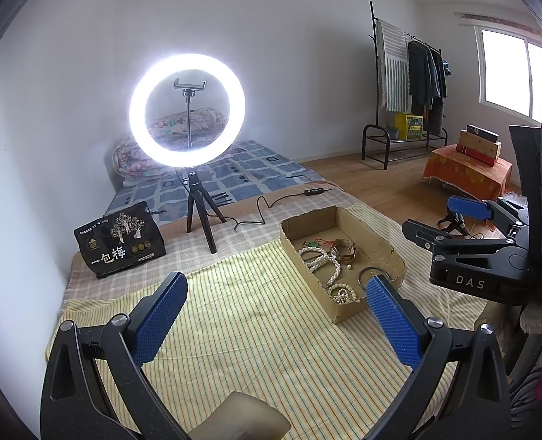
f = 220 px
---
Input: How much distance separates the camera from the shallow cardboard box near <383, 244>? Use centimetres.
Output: 40.6
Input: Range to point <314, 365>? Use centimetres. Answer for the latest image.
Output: 27.2
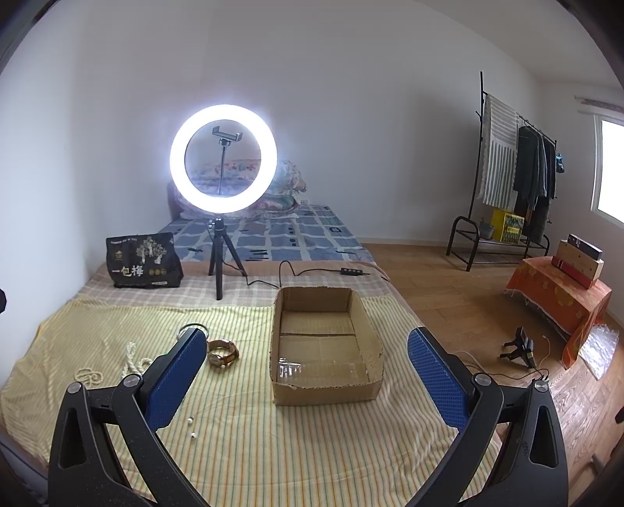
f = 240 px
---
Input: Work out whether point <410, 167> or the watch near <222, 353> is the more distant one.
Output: point <410, 167>
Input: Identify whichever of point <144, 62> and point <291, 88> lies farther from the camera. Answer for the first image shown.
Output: point <291, 88>
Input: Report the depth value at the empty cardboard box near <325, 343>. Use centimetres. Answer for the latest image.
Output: 44.3
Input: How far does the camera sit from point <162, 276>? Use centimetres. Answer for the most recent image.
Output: 57.3
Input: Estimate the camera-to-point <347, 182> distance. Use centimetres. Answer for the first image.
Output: 157.7
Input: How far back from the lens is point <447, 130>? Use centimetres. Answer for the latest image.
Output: 160.1
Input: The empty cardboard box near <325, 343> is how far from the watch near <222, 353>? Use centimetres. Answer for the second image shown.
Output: 19.9
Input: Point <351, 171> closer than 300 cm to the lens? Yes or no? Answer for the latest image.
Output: yes
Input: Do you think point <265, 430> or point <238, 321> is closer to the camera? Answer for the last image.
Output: point <265, 430>
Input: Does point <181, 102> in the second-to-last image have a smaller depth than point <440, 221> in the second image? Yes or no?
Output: yes
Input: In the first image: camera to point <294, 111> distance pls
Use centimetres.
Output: 173.5
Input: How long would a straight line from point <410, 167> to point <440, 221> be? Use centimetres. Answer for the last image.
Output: 60.0
